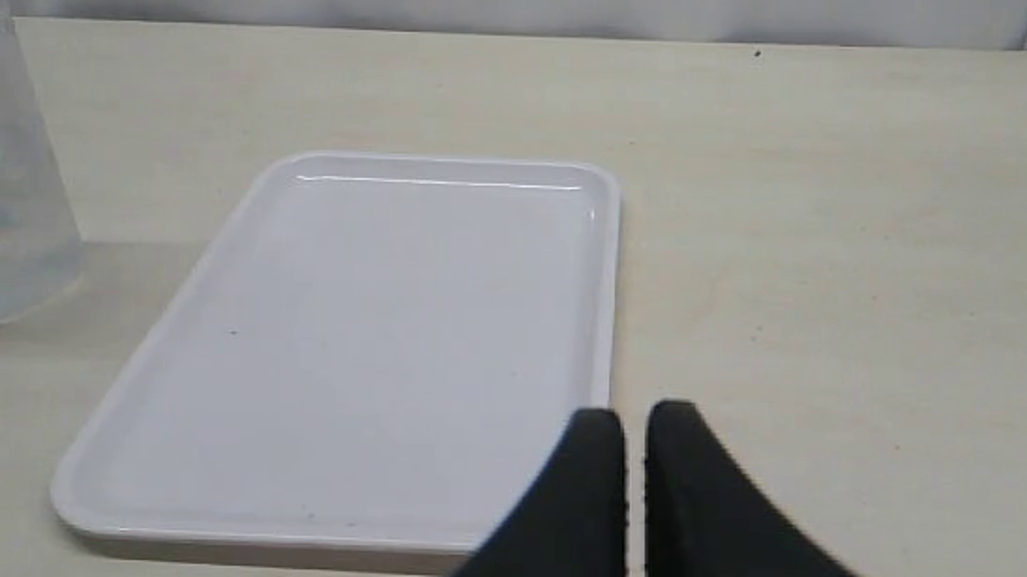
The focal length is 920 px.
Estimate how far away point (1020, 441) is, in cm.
38.7
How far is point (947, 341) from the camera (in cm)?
43.8
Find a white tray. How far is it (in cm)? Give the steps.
Location: (360, 377)
Edge pixels: (144, 342), (610, 364)
Apparent size = √((610 − 144)² + (364 − 342)²) = 467 px
Real size ≈ 20.2 cm
Distance = focal length × real size / apparent size = 920 × 20.2 / 467 = 39.8 cm
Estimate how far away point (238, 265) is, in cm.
46.1
